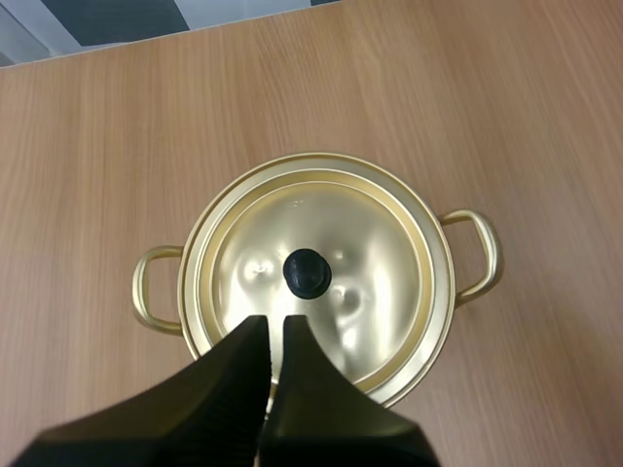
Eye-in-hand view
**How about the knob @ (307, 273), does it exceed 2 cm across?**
Yep

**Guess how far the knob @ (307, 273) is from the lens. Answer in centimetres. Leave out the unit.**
21.1

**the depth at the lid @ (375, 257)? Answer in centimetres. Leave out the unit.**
24.2

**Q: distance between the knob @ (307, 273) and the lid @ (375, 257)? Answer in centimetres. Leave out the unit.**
5.3

